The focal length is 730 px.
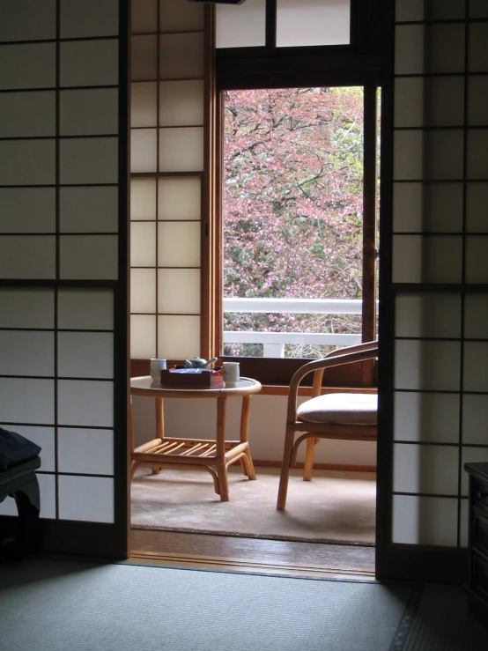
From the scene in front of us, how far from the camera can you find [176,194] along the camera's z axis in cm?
454

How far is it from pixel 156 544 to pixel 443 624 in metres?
1.21

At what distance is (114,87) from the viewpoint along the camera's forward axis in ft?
9.18

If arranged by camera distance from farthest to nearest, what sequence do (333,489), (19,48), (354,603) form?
(333,489)
(19,48)
(354,603)

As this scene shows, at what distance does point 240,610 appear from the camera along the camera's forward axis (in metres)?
2.31

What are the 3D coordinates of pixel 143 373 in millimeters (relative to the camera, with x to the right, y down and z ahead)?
(-633, 298, 4594)

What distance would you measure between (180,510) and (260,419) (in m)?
1.12

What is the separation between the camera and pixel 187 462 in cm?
368

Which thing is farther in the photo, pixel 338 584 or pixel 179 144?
pixel 179 144

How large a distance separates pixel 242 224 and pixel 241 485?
11.3ft

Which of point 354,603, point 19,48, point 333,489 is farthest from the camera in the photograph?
point 333,489

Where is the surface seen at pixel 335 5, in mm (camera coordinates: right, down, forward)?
(549, -1927, 4414)

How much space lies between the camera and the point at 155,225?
15.1 ft

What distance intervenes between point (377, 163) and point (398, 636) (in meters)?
3.05

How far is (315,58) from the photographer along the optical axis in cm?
440

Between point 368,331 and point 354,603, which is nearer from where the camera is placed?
point 354,603

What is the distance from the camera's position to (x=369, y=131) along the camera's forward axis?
4.39 m

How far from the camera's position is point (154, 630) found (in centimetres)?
216

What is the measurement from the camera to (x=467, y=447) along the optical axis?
2.61 m

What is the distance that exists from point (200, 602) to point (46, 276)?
1.38m

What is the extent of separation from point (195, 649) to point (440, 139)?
1873mm

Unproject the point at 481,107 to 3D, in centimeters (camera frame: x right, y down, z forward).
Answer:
(84, -77, 260)

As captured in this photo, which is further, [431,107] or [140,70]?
[140,70]
